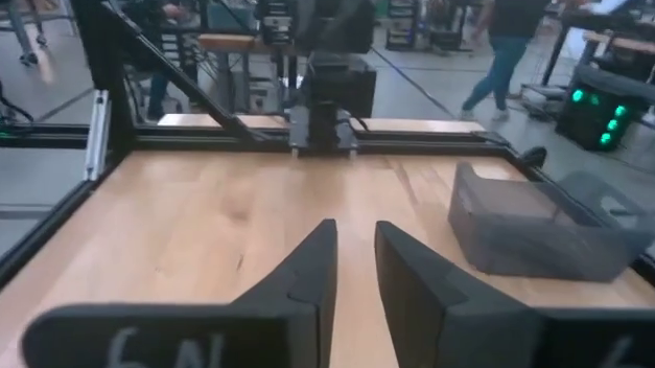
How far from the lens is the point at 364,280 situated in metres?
0.379

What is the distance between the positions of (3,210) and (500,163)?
216.4cm

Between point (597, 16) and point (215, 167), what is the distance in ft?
14.207

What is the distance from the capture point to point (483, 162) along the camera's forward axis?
655 mm

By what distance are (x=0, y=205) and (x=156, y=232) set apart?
1888 mm

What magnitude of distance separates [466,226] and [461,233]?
0.019 meters

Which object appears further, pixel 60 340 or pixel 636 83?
pixel 636 83

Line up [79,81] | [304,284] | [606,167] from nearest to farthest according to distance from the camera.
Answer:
[304,284] → [606,167] → [79,81]

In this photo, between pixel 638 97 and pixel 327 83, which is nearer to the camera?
pixel 327 83

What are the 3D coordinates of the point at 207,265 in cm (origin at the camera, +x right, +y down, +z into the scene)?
(-13.7, 9.2, 38.4)

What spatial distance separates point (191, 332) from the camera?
33mm

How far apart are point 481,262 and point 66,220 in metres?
0.532

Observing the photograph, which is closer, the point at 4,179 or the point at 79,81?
the point at 4,179

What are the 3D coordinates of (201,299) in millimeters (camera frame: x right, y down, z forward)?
(-128, 117, 342)

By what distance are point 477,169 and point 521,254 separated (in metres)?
0.275

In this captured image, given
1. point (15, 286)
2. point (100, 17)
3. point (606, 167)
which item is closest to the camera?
point (15, 286)

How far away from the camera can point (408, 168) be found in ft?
2.030

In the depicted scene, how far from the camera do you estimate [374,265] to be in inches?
15.79

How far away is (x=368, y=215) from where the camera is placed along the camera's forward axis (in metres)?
0.486

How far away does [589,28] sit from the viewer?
3434mm

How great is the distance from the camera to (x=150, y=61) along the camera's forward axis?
540 mm

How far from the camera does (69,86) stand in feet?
10.324

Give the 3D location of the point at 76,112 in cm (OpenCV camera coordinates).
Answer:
(-208.1, -59.4, 277.6)
